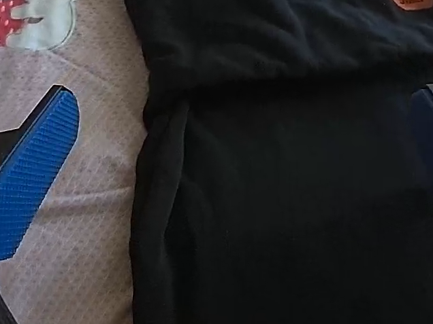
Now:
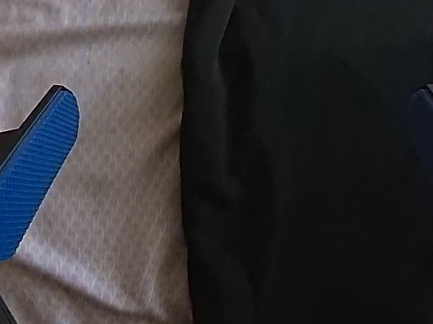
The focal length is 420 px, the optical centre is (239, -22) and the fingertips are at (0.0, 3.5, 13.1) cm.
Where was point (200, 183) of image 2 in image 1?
out of view
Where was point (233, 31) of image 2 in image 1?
[179, 217]
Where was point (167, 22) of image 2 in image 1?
[116, 198]
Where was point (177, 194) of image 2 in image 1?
out of view
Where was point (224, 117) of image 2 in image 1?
[171, 300]
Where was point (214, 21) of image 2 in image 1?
[159, 205]
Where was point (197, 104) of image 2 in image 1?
[146, 289]
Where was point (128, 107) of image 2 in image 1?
[84, 283]
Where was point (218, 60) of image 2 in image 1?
[164, 244]
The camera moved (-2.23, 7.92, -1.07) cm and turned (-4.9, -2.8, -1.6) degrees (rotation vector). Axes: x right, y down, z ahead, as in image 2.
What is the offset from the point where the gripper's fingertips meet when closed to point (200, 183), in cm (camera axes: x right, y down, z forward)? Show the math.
In image 1: out of view, so can't triangulate
Estimated depth ≈ 16.3 cm
Right of the camera ≈ -1.7 cm
Down from the camera ≈ 8.8 cm
From the fingertips = (right, down, depth) − fingertips = (-1.7, 8.8, 16.3) − (0.0, 3.5, 13.1) = (-1.7, 5.3, 3.2) cm
Between the fingers? no
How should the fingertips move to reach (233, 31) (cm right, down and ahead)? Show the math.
In image 1: (179, 217)
Lens distortion: too large to triangulate
Estimated depth ≈ 21.5 cm
Right of the camera = (x − centre x) × depth ÷ focal length = (233 − 239) × 21.5 ÷ 420 = -0.3 cm
Down from the camera = (y − centre y) × depth ÷ focal length = (31 − (-22)) × 21.5 ÷ 420 = 2.7 cm
From the fingertips = (right, down, depth) − fingertips = (-0.3, 2.7, 21.5) − (0.0, 3.5, 13.1) = (-0.3, -0.8, 8.4) cm
Between the fingers? no
